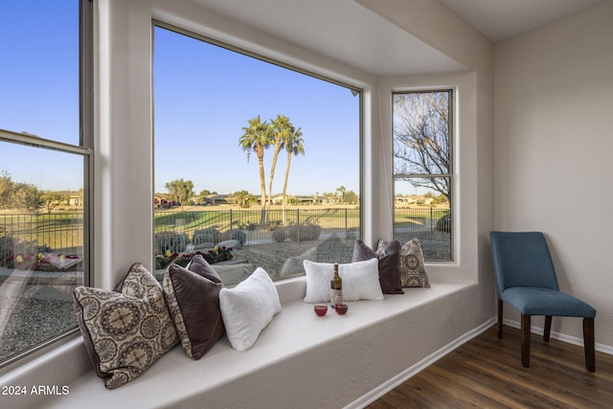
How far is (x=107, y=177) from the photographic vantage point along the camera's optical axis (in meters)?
1.59

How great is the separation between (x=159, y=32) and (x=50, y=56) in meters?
0.66

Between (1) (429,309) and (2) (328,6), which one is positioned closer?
(2) (328,6)

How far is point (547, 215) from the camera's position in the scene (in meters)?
2.79

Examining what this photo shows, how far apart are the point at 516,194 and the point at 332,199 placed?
1757mm

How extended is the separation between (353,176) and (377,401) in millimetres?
1800

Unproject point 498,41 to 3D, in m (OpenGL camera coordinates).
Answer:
(1.88, 1.60, -3.08)

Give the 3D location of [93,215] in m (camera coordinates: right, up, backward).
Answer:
(-1.08, -0.06, -1.59)

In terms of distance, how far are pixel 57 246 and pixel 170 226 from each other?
599 millimetres

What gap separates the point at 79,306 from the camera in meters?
1.32

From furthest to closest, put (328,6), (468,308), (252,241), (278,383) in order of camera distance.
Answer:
(468,308) > (252,241) > (328,6) > (278,383)

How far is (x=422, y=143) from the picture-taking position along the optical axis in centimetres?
304

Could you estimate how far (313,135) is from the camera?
2.69m

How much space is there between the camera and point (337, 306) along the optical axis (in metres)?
2.11

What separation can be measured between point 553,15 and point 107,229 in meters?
3.68

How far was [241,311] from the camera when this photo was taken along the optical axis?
5.49 feet

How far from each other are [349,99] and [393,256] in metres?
1.48

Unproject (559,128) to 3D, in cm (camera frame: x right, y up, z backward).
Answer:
(218, 65, -270)

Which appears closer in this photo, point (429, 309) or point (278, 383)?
point (278, 383)

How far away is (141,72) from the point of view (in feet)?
5.65

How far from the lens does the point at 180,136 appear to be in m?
2.00

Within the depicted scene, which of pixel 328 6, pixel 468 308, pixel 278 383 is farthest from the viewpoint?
pixel 468 308

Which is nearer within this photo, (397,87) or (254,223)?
(254,223)
